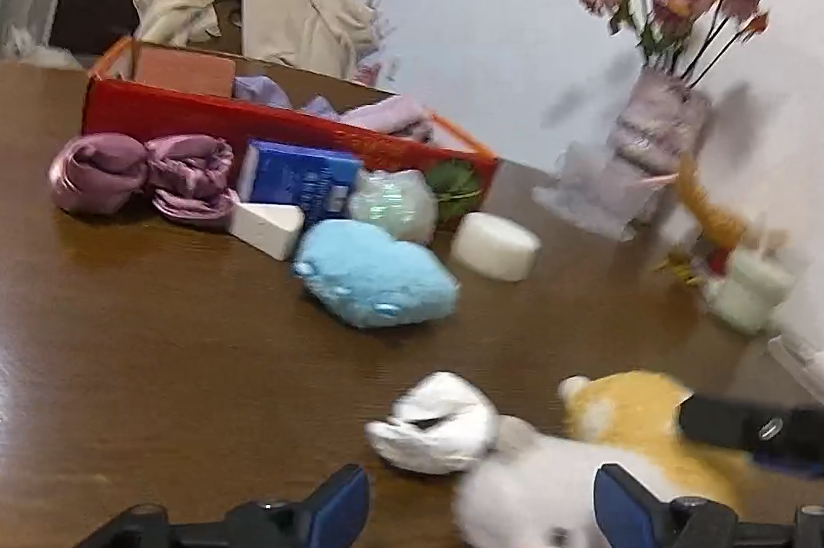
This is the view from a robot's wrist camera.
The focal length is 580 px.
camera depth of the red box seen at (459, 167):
0.45 meters
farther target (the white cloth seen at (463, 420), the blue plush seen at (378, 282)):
the blue plush
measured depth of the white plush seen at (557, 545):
0.16 meters
